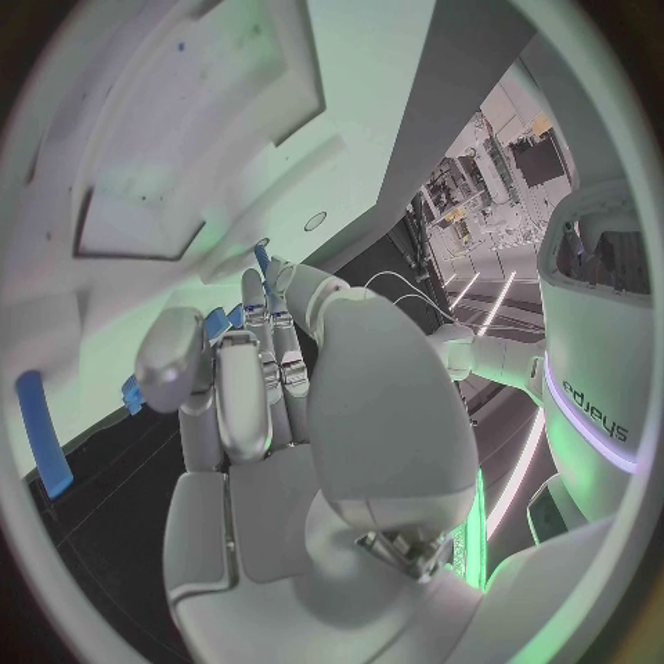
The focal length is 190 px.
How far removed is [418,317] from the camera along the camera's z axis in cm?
65.2

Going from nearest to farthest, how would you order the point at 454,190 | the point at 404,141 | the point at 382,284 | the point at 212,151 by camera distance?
1. the point at 212,151
2. the point at 404,141
3. the point at 382,284
4. the point at 454,190

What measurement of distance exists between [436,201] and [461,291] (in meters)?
1.685

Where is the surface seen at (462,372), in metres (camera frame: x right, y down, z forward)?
(0.360, 0.088, 0.406)

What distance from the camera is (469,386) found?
3.045m

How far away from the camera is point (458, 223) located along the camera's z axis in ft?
8.609

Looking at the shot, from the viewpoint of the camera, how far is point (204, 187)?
0.041 m

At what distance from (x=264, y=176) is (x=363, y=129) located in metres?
0.062

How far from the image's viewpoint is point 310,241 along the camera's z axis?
195 mm

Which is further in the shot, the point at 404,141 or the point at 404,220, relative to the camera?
the point at 404,220

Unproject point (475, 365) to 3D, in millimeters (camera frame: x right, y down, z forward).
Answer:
(386, 72, 386)

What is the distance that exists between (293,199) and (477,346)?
19.83 inches

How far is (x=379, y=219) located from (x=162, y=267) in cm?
36.5

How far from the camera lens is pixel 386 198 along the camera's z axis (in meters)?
0.240

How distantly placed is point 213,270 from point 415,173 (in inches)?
10.79

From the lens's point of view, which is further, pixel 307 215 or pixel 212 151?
pixel 307 215

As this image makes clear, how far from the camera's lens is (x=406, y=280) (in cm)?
64.2

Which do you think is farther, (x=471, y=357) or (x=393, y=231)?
(x=393, y=231)

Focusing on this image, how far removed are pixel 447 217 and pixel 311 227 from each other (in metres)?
3.489

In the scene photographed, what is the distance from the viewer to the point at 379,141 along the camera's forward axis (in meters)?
0.101

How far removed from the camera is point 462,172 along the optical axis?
2.205 m

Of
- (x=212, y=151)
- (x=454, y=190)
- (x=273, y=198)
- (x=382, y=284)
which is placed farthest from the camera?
(x=454, y=190)

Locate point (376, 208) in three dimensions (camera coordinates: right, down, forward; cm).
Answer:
(7.9, -15.0, 25.5)
